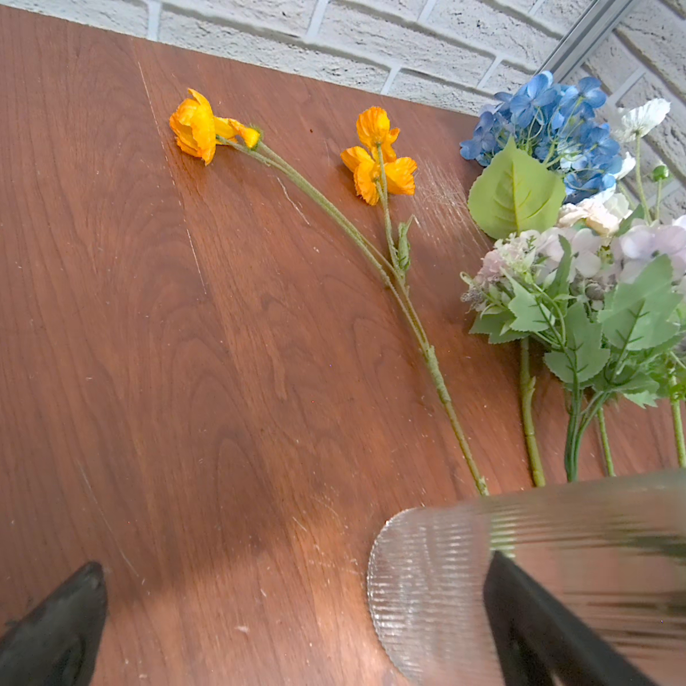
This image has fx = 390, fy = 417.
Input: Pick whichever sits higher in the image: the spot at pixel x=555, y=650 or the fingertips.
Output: the fingertips
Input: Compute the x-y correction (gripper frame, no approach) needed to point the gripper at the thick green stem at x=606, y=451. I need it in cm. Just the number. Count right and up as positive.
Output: [27.9, -14.2]
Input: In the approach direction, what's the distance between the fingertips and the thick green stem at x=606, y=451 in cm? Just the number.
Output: 21.1
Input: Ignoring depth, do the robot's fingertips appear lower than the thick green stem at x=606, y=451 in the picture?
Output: yes
